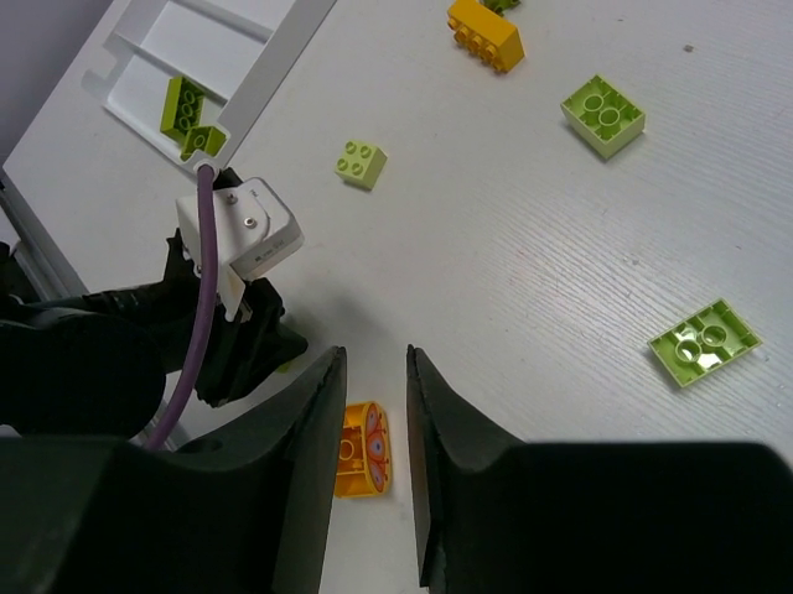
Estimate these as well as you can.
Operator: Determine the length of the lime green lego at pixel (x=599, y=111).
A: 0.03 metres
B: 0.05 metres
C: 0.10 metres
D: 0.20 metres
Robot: B
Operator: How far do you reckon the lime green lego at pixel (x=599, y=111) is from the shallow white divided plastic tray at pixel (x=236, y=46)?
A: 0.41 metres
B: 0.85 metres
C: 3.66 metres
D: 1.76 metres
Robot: A
